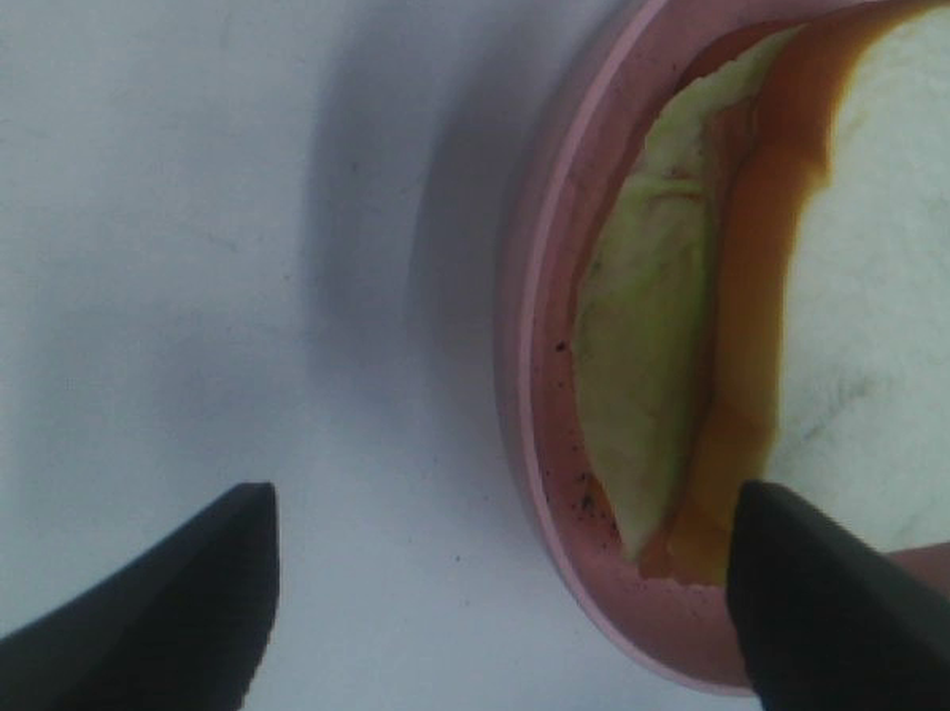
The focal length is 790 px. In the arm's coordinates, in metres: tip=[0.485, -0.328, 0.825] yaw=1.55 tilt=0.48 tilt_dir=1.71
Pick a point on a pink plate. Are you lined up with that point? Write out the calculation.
Pink plate: pixel (672, 627)
Spot straight below the gripper: (358, 389)
Offset right in the picture ~ 0.079 m
Offset up in the picture ~ -0.073 m
Picture right, in the arm's axes = (cos(yaw), sin(yaw)) = (cos(1.55), sin(1.55)) = (0.021, 1.000)
Picture up, in the arm's axes = (-sin(yaw), cos(yaw)) = (-1.000, 0.021)
Move = offset right * picture right + offset up * picture up = 0.079 * (0.021, 1.000) + (-0.073) * (-1.000, 0.021) = (0.075, 0.077) m
Target = tip + move = (0.485, -0.328) + (0.075, 0.077) = (0.560, -0.251) m
Length of the move = sqrt(0.075**2 + 0.077**2) = 0.107 m
Lined up (within 0.02 m)? 0.107 >= 0.02, so no
